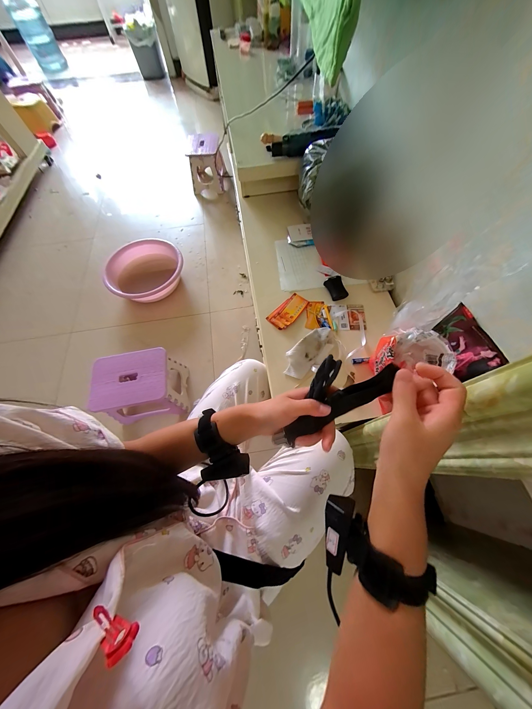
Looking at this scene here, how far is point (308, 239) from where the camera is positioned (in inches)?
30.11

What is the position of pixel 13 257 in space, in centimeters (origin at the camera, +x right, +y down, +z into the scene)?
(-125.7, -48.4, 115.1)

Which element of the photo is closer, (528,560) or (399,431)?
(399,431)

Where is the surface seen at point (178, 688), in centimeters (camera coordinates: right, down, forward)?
(-5.7, 21.7, 15.0)

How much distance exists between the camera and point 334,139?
0.67 m

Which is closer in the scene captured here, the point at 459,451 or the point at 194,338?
the point at 459,451

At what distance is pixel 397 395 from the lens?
0.23 m

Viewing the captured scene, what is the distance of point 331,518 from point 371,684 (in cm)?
11.3

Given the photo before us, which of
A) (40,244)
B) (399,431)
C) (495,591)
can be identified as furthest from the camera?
(40,244)

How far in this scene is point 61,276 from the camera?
1200 millimetres

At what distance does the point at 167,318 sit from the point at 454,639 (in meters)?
1.15

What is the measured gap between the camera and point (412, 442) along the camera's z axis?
21.1 centimetres

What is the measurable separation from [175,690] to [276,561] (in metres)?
0.32

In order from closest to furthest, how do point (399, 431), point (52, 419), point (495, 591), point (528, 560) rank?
point (399, 431), point (52, 419), point (495, 591), point (528, 560)

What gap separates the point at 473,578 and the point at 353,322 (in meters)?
0.53

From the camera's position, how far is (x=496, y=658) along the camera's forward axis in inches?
11.23

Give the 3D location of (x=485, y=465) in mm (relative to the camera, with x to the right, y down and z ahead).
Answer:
(240, 121, 253)

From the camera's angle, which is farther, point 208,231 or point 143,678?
point 208,231

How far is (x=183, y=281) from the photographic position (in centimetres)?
109.6

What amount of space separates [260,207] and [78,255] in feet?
3.21

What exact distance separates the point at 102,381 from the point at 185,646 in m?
0.70

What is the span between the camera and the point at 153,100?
6.093 ft

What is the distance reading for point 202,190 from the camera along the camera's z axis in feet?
4.50
